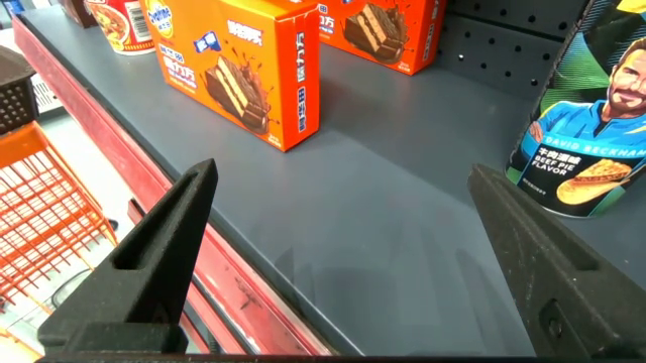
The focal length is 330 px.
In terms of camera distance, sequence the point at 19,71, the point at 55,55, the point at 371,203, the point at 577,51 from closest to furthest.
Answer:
1. the point at 577,51
2. the point at 371,203
3. the point at 55,55
4. the point at 19,71

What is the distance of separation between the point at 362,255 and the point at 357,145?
108mm

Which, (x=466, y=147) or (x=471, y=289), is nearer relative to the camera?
(x=471, y=289)

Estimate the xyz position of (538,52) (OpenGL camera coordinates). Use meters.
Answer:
(0.209, 0.124, -0.318)

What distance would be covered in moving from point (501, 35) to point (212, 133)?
0.984 ft

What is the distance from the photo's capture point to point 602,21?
0.164 metres

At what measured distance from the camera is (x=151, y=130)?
0.296 metres

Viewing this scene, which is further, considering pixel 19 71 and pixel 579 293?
pixel 19 71

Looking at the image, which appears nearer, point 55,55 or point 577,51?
point 577,51

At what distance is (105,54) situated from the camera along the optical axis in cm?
40.1

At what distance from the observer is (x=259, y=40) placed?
0.228 metres

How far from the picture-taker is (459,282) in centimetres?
20.1

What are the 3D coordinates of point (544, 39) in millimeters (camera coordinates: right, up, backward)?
(210, 133, -310)

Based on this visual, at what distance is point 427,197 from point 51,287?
52.62 inches

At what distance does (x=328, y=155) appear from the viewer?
0.278 m

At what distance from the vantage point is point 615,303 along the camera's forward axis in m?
0.068

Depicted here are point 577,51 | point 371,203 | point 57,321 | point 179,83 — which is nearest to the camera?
point 57,321

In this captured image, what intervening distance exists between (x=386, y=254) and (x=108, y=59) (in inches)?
15.59

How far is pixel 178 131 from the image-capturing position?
11.67 inches

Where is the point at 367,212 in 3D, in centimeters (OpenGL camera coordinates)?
(3.2, -2.3, -23.8)

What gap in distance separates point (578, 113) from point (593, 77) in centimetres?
2.1

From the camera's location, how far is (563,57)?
0.610 ft

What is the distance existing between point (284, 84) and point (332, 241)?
119 millimetres
